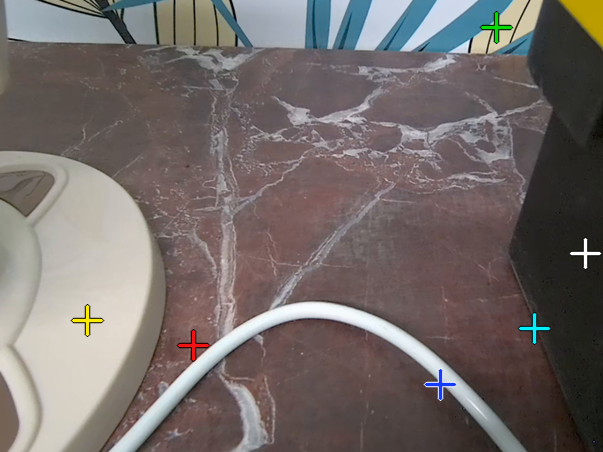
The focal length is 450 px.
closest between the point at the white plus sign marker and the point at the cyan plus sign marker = the point at the white plus sign marker
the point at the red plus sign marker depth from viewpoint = 22.2 cm
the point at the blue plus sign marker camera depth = 19.4 cm
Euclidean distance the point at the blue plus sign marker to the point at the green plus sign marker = 34.4 cm
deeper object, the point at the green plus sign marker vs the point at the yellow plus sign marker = the point at the green plus sign marker
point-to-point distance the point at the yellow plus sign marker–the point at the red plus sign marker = 4.6 cm
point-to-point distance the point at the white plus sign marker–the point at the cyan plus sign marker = 7.1 cm
